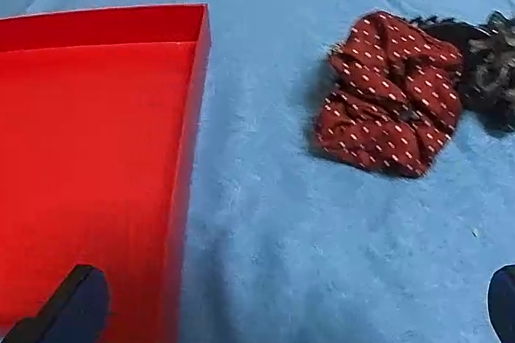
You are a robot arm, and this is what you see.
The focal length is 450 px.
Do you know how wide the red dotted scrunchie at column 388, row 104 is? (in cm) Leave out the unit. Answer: 7.7
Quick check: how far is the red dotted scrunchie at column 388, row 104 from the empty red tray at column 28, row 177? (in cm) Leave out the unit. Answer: 22.4
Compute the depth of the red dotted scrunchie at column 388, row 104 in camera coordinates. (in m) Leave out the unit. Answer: 0.242
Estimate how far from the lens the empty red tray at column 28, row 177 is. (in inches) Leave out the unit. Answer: 9.7
